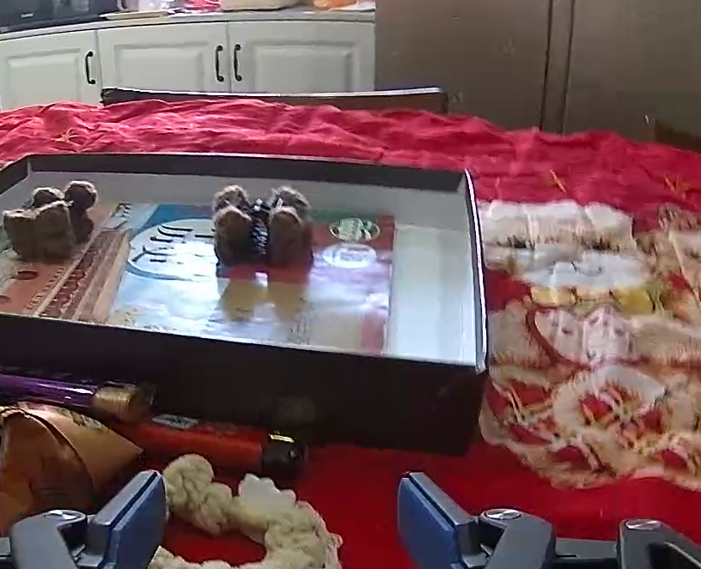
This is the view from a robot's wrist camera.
Would you say pixel (271, 260) is behind pixel (292, 439), depth-wise, from the camera's view? Return a boolean. true
Would you say pixel (320, 37) is behind pixel (301, 558), depth-wise, from the camera's view? Return a boolean. true
Would you say pixel (516, 420) is behind pixel (695, 15), depth-wise, from the camera's view? Return a boolean. false
What's the depth to pixel (524, 63)? Measure in centimeters. 135.2
